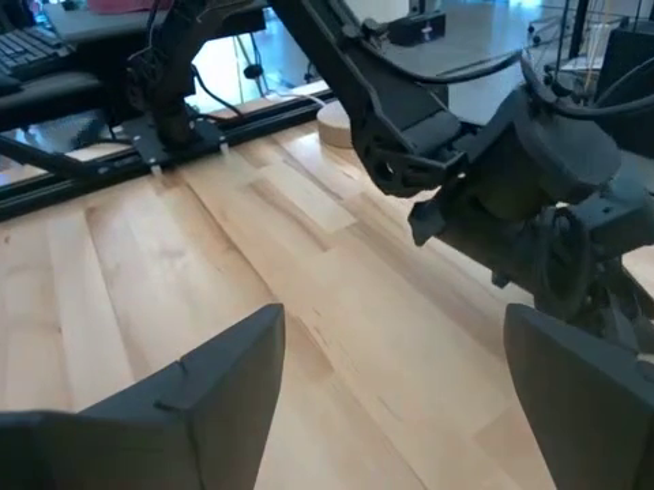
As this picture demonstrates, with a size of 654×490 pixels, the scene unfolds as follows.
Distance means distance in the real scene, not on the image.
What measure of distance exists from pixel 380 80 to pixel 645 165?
2367mm

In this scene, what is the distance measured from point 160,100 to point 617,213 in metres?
0.592

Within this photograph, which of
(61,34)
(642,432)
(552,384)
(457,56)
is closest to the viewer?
(642,432)

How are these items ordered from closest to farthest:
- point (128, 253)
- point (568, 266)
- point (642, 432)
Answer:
point (642, 432)
point (568, 266)
point (128, 253)

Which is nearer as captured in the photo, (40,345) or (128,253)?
(40,345)

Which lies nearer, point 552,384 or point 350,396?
point 552,384

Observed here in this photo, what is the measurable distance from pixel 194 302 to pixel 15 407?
0.524 feet

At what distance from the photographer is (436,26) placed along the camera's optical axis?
4.224 meters

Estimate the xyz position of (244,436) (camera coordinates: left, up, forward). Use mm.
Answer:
(14, -34, 79)

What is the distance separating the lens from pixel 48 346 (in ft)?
1.385

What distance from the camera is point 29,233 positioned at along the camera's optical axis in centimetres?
58.7

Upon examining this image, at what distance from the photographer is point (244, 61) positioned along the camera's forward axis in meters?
1.425

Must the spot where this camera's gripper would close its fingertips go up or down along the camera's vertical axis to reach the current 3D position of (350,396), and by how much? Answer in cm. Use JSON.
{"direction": "down", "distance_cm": 9.7}

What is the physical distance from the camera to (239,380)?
74mm

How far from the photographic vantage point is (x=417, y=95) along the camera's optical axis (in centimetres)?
34.7

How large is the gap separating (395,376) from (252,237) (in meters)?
0.250

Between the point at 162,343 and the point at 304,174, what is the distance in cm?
31.3

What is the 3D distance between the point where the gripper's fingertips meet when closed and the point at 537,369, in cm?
3.3

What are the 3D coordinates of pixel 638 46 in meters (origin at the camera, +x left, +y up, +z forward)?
(-1.447, 0.922, 1.953)

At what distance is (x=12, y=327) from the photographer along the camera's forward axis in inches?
17.67

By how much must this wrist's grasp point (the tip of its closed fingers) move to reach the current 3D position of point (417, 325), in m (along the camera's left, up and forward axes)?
(-0.062, -0.052, 0.276)

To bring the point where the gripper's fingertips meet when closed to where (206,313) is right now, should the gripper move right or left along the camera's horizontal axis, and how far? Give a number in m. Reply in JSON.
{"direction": "left", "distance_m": 0.132}

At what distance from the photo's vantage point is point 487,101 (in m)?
2.953

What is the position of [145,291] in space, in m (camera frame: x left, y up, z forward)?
(0.186, -0.048, 0.468)

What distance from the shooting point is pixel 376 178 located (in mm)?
339

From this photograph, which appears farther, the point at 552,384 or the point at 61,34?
the point at 61,34

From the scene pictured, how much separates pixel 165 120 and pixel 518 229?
0.553 m
